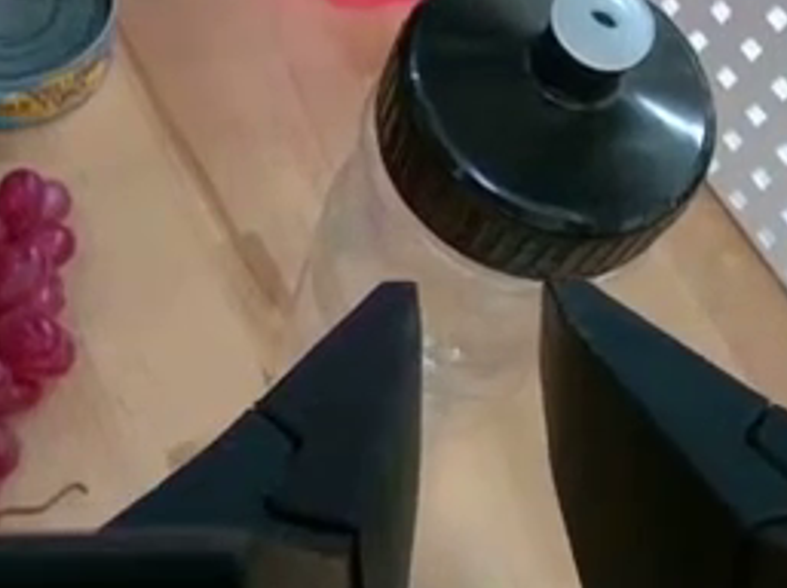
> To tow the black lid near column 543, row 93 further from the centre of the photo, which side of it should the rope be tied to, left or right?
right
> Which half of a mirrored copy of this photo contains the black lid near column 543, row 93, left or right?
left
